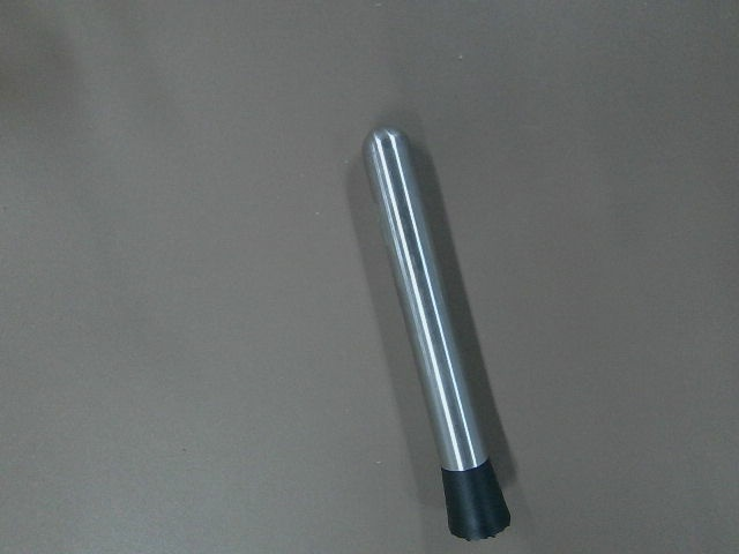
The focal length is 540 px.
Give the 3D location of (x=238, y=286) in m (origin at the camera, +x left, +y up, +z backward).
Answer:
(0.068, -0.003, -0.278)

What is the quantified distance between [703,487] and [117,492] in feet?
1.051

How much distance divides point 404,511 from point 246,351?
4.79 inches

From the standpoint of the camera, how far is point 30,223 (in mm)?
270

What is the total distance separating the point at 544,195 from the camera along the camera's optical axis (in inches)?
11.22

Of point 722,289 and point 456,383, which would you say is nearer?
point 456,383

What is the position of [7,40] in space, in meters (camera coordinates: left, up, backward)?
(0.180, 0.119, -0.264)

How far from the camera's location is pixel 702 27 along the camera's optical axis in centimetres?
28.4

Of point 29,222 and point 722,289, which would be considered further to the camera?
point 722,289

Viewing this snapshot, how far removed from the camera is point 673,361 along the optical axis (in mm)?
294

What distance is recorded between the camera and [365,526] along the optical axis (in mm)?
290

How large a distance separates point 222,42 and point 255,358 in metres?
0.162

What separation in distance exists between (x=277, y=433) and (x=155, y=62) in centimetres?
20.0

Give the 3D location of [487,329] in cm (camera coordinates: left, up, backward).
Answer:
(-6.3, -2.6, -28.7)

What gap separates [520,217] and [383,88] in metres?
0.098

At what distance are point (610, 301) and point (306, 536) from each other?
0.206m

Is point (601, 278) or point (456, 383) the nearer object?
point (456, 383)

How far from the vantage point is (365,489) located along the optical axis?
0.946ft

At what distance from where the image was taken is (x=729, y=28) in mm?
285

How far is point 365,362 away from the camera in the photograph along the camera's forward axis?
0.933ft

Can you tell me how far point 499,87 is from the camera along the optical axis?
0.919 feet
